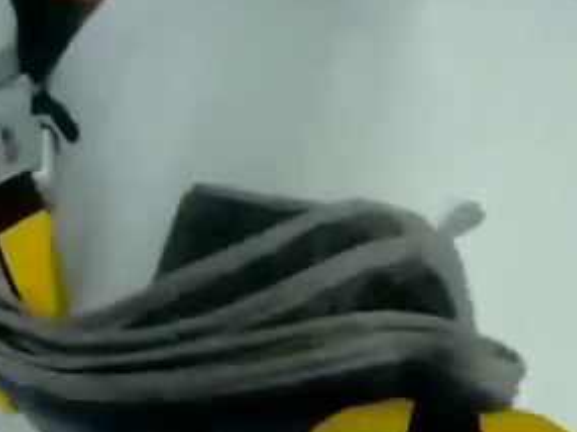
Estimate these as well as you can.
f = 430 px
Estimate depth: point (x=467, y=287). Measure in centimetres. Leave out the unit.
24.9

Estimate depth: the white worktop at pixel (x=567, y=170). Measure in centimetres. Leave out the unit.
30.9

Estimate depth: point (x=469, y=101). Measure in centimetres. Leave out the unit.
34.9

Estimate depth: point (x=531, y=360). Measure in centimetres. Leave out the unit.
23.6

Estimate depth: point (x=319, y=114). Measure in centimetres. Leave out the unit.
34.4

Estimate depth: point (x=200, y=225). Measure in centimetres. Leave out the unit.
26.8

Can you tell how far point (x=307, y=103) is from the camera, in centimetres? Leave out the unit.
34.9

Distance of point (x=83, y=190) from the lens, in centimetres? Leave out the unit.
31.8

